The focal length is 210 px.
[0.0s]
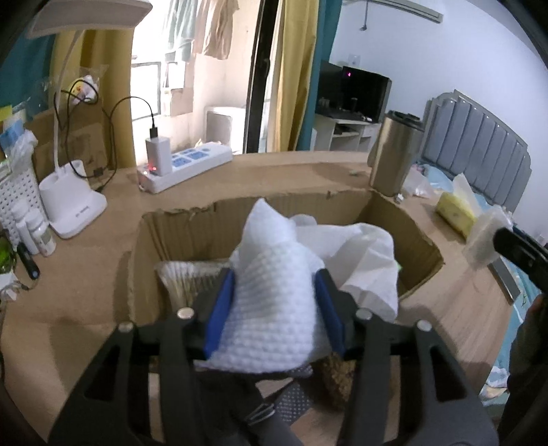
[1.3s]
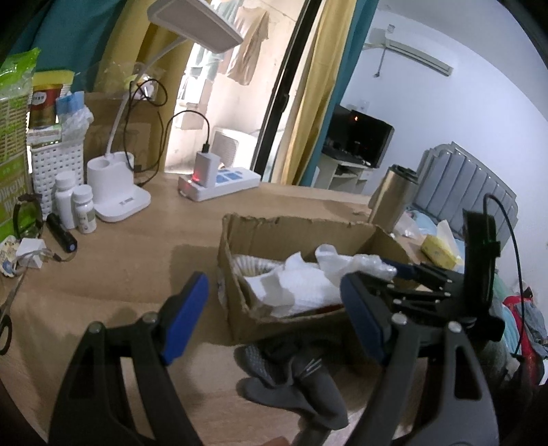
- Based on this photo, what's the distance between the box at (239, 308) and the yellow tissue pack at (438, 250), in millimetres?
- 506 millimeters
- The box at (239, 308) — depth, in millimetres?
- 143 millimeters
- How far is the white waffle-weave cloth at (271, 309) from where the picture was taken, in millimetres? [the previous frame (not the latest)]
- 84 millimeters
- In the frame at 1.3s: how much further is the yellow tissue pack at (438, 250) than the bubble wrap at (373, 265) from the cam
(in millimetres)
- 196 millimeters
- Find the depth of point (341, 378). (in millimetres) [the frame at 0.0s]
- 107 millimeters
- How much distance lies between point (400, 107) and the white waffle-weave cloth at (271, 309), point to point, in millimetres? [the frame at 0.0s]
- 2199 millimeters
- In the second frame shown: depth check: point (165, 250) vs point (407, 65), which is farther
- point (407, 65)
